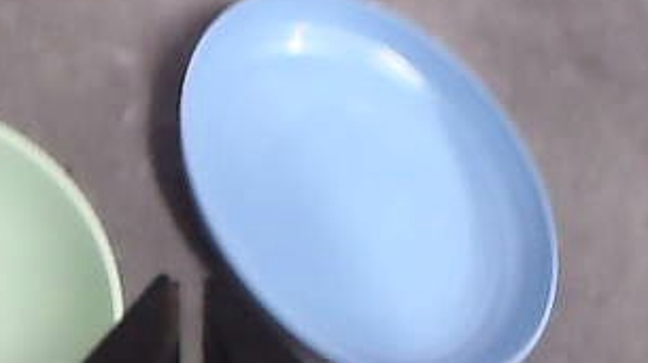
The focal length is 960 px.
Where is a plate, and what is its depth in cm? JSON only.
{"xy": [372, 196], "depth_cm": 45.9}
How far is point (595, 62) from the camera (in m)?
0.62
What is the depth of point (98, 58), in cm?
43.3
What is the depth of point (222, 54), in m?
0.44
